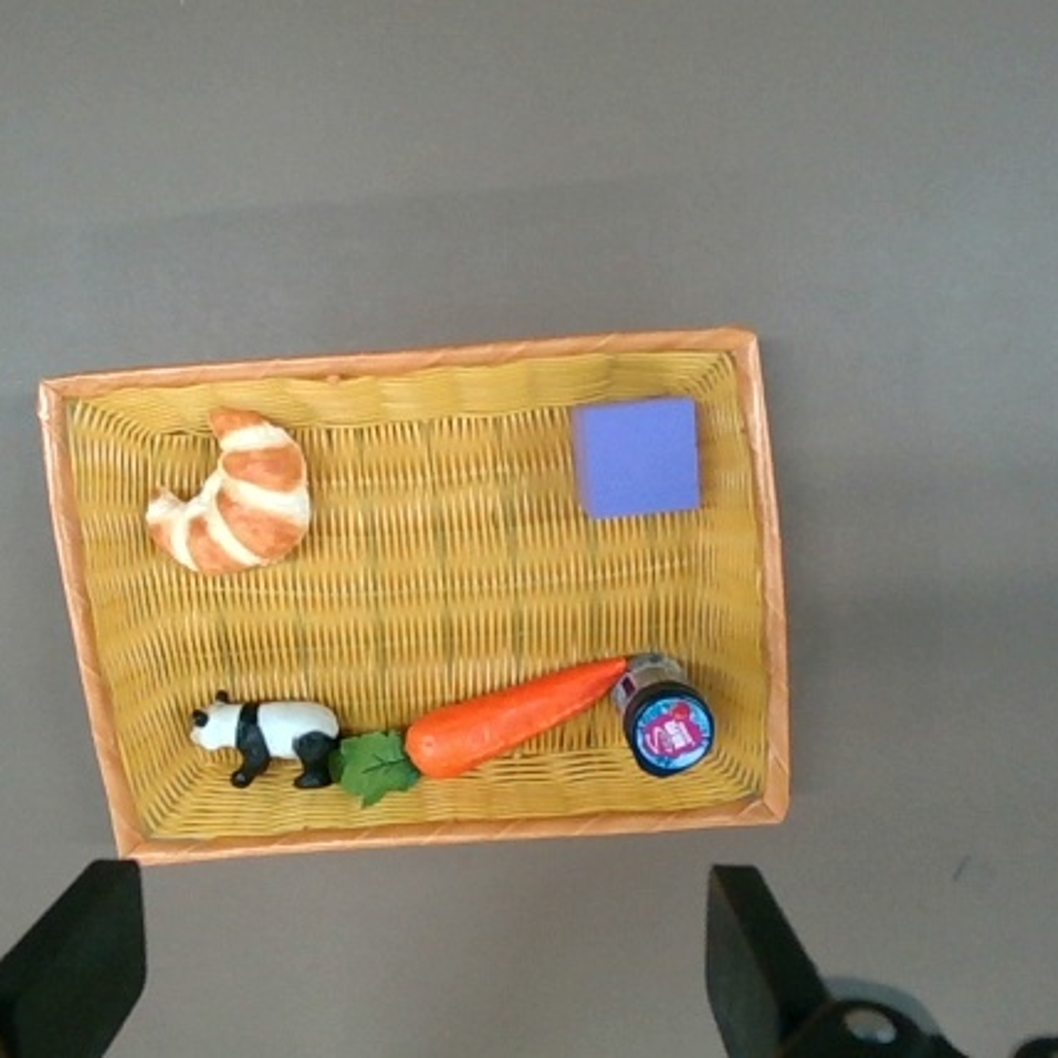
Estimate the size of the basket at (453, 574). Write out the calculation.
True size ≈ 39.8 cm
Edges: (73, 624), (780, 572)
Size in pixels = √((780 - 73)² + (624 - 572)²) = 709 px
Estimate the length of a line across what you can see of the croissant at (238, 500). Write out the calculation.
True size ≈ 9.5 cm
Edges: (193, 567), (286, 432)
Size in pixels = √((286 - 193)² + (567 - 432)²) = 164 px
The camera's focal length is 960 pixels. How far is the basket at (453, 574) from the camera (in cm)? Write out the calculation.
Depth = focal length × true size / size in pixels = 960 × 39.8 / 709 = 53.9 cm
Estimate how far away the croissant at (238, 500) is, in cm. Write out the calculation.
Depth = focal length × true size / size in pixels = 960 × 9.5 / 164 = 55.6 cm
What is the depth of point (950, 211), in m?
0.569
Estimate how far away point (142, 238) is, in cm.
57.0
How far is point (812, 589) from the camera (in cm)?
60.3
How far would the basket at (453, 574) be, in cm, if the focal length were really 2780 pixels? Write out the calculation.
Depth = focal length × true size / size in pixels = 2780 × 39.8 / 709 = 156.1 cm
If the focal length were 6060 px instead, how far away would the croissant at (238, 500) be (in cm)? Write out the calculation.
Depth = focal length × true size / size in pixels = 6060 × 9.5 / 164 = 351.0 cm
